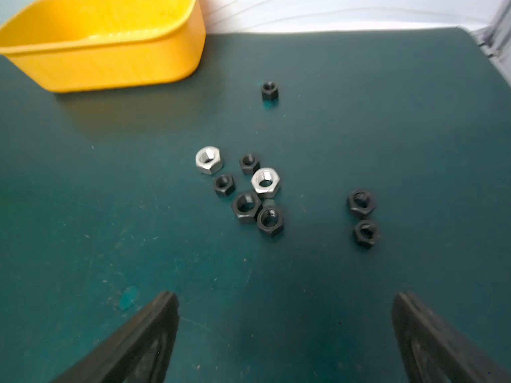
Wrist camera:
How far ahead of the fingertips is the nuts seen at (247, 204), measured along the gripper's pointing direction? 112mm ahead.
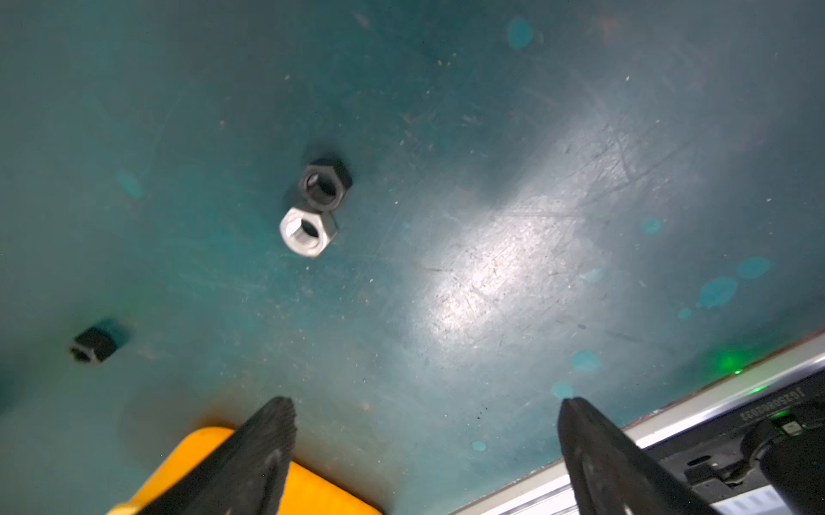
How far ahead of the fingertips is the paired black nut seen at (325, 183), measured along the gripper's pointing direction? 78mm ahead.
